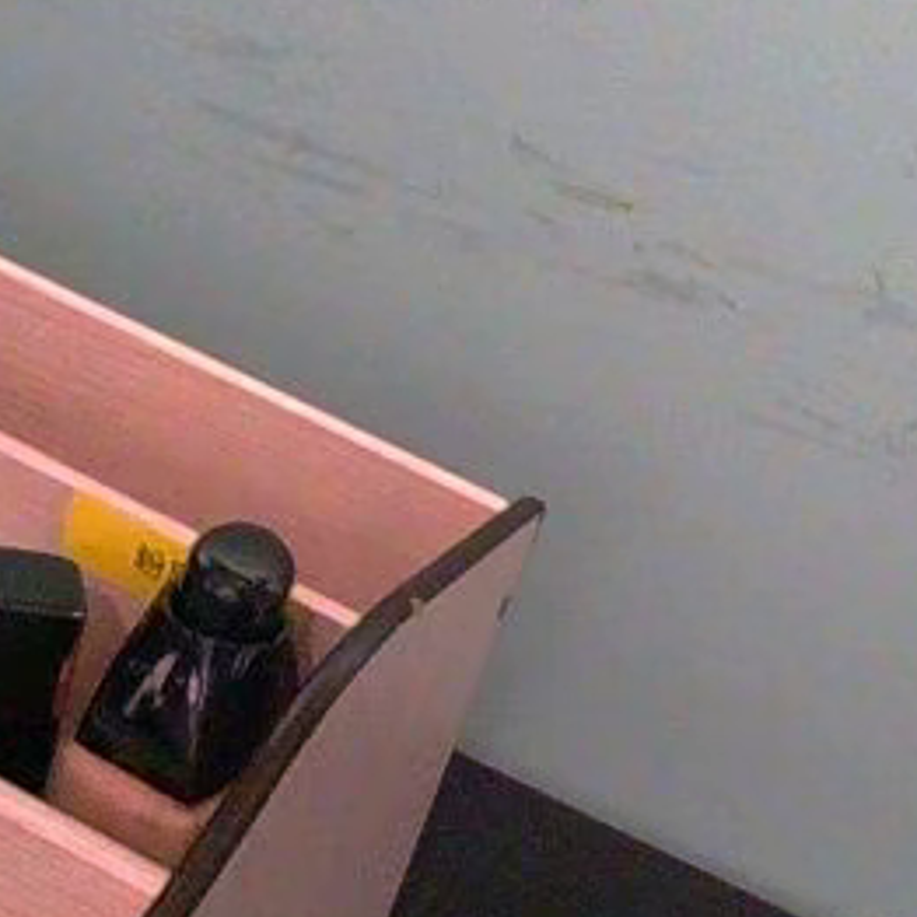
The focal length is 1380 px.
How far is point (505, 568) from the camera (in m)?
0.277
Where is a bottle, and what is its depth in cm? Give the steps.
Location: (201, 680)
Edges: (140, 777), (286, 547)
Apparent size = sqrt((286 - 140)^2 + (777 - 547)^2) = 272 px
Physical size ≈ 4.2 cm
Depth = focal length * physical size / apparent size = 1380 * 4.2 / 272 = 21.3 cm
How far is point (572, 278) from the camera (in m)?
0.400
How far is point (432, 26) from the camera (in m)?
0.386
